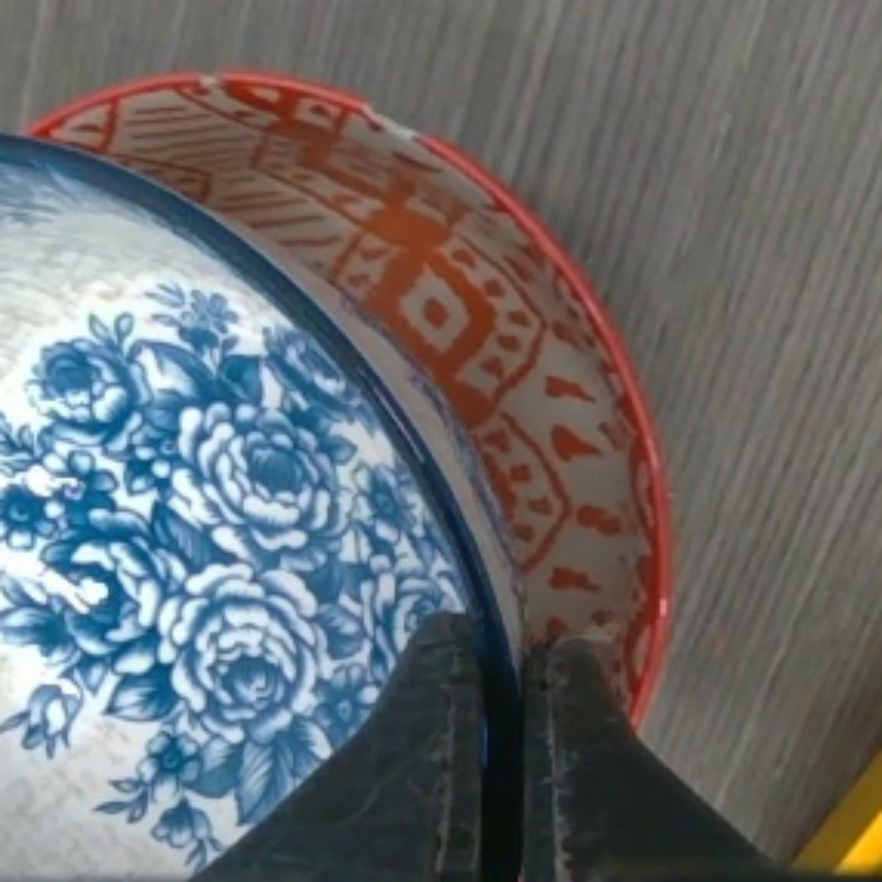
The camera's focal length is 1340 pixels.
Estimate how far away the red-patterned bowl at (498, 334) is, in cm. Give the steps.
Actual span ≈ 8.5 cm
Opposite edges: (185, 75), (670, 563)
Span in pixels = sqrt((670 - 185)^2 + (563 - 75)^2) = 688 px
Distance from the camera = focal length * actual span / span in pixels = 1340 * 8.5 / 688 = 16.6 cm
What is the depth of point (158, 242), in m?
0.158
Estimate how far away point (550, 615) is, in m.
0.158
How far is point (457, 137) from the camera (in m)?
0.212
